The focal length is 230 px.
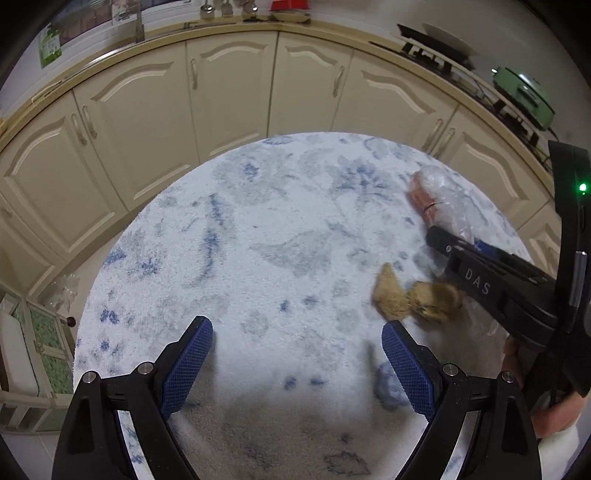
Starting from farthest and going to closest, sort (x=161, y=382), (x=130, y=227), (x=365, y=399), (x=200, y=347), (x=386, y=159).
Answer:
(x=386, y=159)
(x=130, y=227)
(x=365, y=399)
(x=200, y=347)
(x=161, y=382)

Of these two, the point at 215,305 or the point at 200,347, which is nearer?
the point at 200,347

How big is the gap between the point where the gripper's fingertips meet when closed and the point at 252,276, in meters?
0.04

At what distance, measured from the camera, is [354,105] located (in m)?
0.70

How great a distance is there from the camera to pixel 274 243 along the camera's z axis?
162mm

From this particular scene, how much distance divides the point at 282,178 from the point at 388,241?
10.6 cm

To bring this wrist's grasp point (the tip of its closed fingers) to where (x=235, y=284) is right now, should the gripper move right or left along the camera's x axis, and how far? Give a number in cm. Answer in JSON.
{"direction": "left", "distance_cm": 3.8}

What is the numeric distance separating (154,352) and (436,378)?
148 mm

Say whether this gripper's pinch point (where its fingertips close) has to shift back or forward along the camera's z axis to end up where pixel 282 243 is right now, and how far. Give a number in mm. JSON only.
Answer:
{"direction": "forward", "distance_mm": 32}

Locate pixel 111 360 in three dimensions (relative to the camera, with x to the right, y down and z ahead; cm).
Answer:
(-12.1, 6.8, 10.3)

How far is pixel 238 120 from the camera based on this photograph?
3.152 feet

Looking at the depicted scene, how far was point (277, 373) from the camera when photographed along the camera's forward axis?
0.12m

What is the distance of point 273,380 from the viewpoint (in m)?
0.12

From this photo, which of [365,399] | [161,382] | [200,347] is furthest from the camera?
[365,399]

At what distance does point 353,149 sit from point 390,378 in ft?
0.75

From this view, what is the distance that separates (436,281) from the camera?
0.17m

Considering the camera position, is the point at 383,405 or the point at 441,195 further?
the point at 441,195

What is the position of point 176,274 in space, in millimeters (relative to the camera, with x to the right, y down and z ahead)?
(-81, 11, 140)

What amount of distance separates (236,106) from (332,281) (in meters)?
1.07

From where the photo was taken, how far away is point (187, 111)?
728 millimetres

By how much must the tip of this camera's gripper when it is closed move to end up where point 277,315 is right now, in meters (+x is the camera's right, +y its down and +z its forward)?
(-0.011, 0.001, 0.008)

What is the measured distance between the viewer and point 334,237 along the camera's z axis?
0.17 meters

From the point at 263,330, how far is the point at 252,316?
11mm

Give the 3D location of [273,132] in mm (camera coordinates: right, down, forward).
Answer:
(-122, -699, 1135)

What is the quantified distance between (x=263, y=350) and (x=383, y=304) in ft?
0.26

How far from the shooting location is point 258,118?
1.04 m

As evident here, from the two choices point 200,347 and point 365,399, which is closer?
point 200,347
